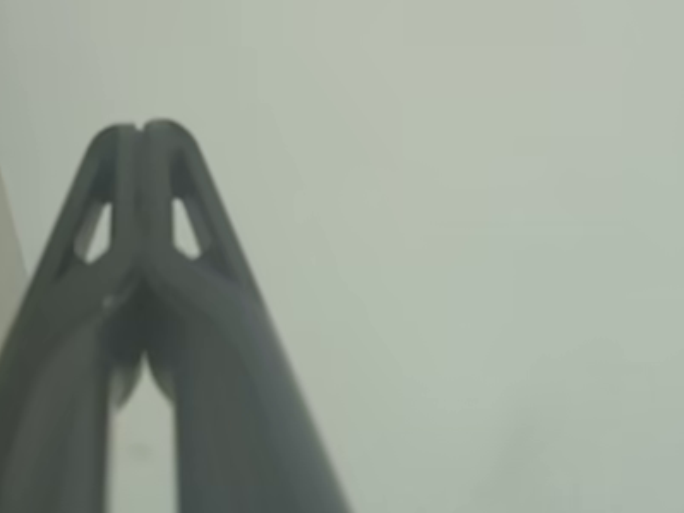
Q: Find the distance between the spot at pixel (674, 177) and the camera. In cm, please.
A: Approx. 82.0cm.
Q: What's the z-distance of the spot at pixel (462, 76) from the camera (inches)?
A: Approx. 27.8in.
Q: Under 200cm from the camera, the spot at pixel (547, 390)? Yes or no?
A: Yes.
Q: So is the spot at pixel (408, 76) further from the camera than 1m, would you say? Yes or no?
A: No.
